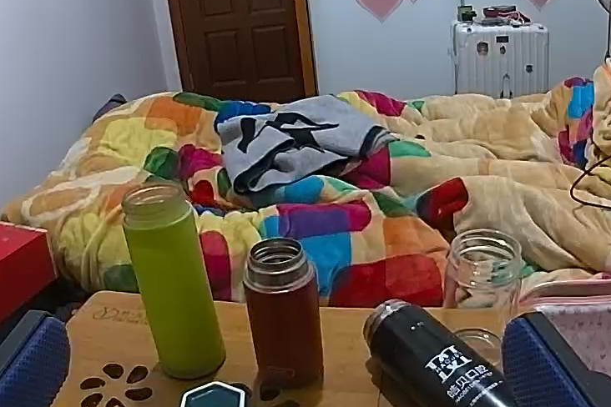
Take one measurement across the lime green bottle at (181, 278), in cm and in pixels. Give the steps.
Real size: about 6.0 cm
Edge pixels: (138, 289), (205, 273)
Apparent size = sqrt((205 - 138)^2 + (289 - 273)^2) = 69 px
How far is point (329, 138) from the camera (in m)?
1.031
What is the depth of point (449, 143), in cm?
108.8
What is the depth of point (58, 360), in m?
0.108
